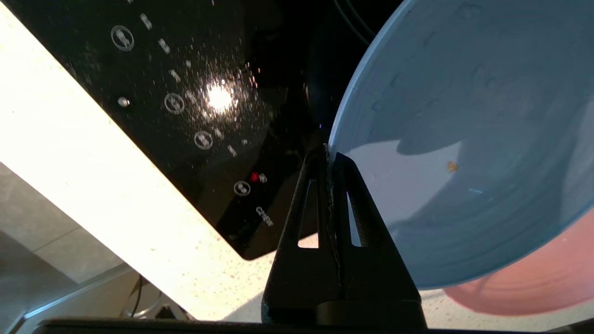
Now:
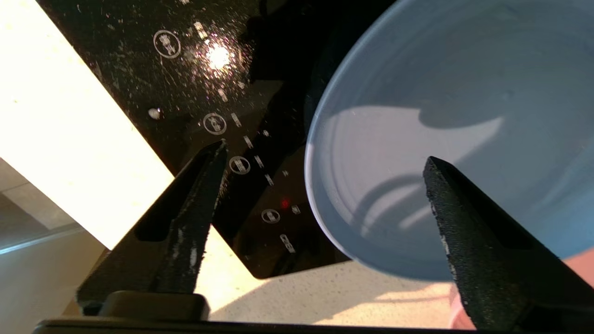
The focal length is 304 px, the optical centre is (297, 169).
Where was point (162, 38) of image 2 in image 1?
[117, 32]
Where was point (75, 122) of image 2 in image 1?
[62, 122]
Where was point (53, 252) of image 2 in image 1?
[83, 305]
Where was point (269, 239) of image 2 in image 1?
[247, 214]
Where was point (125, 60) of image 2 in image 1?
[93, 57]
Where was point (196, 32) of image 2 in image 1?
[142, 24]
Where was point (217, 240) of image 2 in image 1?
[201, 223]
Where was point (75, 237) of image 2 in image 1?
[103, 288]
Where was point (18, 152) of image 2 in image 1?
[21, 158]
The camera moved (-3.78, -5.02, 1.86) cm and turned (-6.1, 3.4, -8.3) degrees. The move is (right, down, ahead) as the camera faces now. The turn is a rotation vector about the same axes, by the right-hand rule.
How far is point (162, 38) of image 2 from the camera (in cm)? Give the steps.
Match in image 1: (117, 32)
Lens distortion: small
With the camera's turn undone = (117, 32) rotated by (6.1, -3.4, 8.3) degrees = (106, -44)
Disparity in y = -44 − 38 = -82 px
Pixels from centre = -44 − 169 = -213 px
Depth = (focal length × move down − pixels from centre × move ahead) / disparity = (304 × (-5.02) − (-213) × 1.86) / (-82) = (-1526.08 − (-396.18)) / (-82) = -1129.9 / (-82) = 13.8 cm
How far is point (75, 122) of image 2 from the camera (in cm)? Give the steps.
Match in image 1: (62, 122)
Lens distortion: small
With the camera's turn undone = (62, 122) rotated by (6.1, -3.4, 8.3) degrees = (37, 47)
Disparity in y = 47 − 122 = -75 px
Pixels from centre = 47 − 169 = -122 px
Depth = (focal length × move down − pixels from centre × move ahead) / disparity = (304 × (-5.02) − (-122) × 1.86) / (-75) = (-1526.08 − (-226.92)) / (-75) = -1299.16 / (-75) = 17.3 cm
